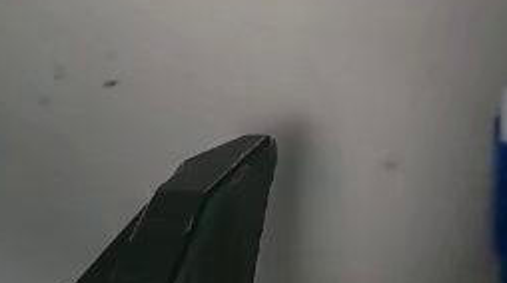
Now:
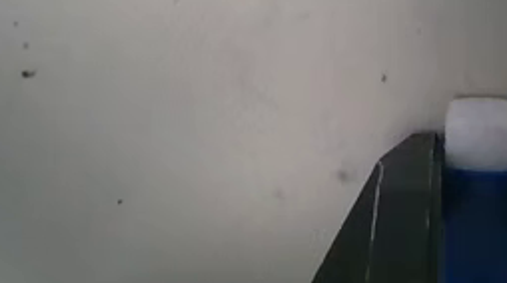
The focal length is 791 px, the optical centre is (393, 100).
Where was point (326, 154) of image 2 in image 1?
[373, 143]
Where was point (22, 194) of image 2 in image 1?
[107, 192]
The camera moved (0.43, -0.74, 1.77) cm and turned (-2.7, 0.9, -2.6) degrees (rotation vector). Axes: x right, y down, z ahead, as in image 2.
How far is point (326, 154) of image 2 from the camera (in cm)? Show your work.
Match in image 1: (373, 143)
Lens distortion: small
Without the rotation = (373, 143) rotated by (2.7, -0.9, 2.6) degrees = (360, 104)
Parallax in y = 104 - 154 = -50 px
Pixels from centre = 104 - 100 = 4 px
Depth = (focal length × move down - pixels from centre × move ahead) / parallax = (791 × (-0.74) - 4 × 1.77) / (-50) = (-585.34 - 7.08) / (-50) = -592.42 / (-50) = 11.8 cm
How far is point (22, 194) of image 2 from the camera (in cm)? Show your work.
Match in image 1: (107, 192)
Lens distortion: small
Without the rotation = (107, 192) rotated by (2.7, -0.9, 2.6) degrees = (91, 141)
Parallax in x = 91 - 22 = 69 px
Pixels from centre = 91 - 393 = -302 px
Depth = (focal length × move right - pixels from centre × move ahead) / parallax = (791 × 0.43 - (-302) × 1.77) / 69 = (340.13 - (-534.54)) / 69 = 874.67 / 69 = 12.7 cm
